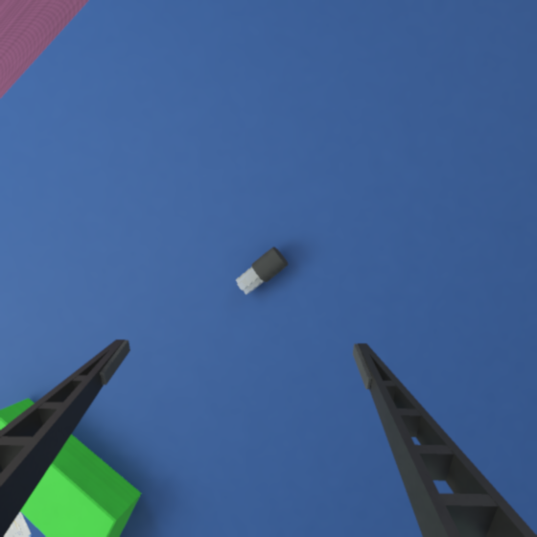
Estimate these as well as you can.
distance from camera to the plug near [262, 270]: 0.201 m
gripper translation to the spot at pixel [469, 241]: right by 0.121 m, up by 0.011 m and forward by 0.087 m
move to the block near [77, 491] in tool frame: left by 0.130 m, down by 0.170 m and forward by 0.065 m
